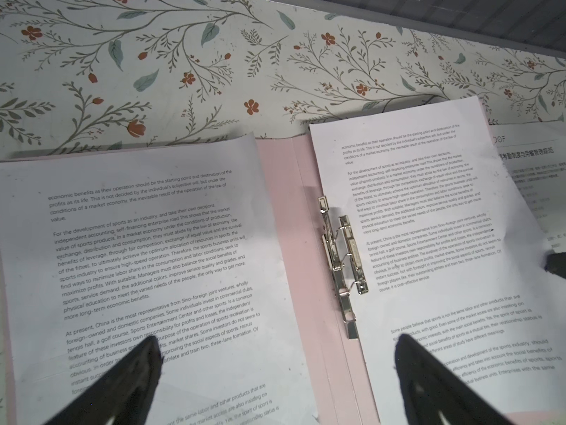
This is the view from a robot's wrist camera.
> closer to camera: the files at pixel (x=142, y=239) or the open folder at pixel (x=278, y=205)?
A. the files
B. the open folder
A. the files
> closer to camera: the spot at (x=191, y=214) or the spot at (x=551, y=232)?
A. the spot at (x=191, y=214)
B. the spot at (x=551, y=232)
A. the spot at (x=191, y=214)
> closer to camera: the spot at (x=158, y=372) or the spot at (x=461, y=125)?
A. the spot at (x=461, y=125)
B. the spot at (x=158, y=372)
B. the spot at (x=158, y=372)
